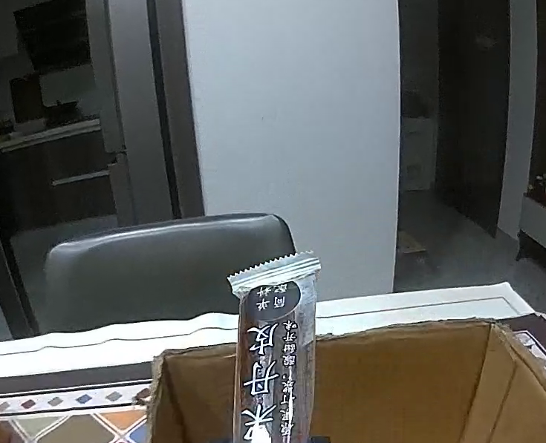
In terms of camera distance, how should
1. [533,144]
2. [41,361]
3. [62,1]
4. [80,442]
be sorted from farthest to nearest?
[62,1] > [533,144] > [41,361] > [80,442]

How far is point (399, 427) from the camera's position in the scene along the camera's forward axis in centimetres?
31.3

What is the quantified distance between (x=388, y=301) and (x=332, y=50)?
870 mm

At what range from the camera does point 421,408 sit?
0.308 meters

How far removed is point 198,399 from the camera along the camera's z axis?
0.283 meters

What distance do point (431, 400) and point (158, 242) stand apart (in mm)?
444

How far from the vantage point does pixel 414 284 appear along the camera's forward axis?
66.35 inches

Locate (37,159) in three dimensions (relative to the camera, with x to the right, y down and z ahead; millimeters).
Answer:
(-1716, -545, 3068)

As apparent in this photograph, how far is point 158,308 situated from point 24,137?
121.11 inches

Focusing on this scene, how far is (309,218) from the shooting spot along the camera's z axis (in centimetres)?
140.0

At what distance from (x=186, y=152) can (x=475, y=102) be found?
2354 millimetres

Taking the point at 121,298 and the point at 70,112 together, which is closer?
the point at 121,298

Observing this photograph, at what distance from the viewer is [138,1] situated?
4.033 ft

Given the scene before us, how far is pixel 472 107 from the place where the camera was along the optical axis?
2.924 metres

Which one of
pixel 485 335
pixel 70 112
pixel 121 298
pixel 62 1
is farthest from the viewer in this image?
pixel 70 112

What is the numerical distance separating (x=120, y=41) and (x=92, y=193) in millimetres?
2085

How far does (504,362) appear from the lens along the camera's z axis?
0.271 m

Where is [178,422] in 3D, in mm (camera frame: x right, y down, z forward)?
(-64, 131, 277)

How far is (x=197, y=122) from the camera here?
126.0 cm

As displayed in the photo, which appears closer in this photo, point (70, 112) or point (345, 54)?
point (345, 54)

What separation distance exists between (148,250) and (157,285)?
0.051 m

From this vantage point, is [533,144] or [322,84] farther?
[533,144]

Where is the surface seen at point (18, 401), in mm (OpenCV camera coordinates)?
(-304, 196, 450)
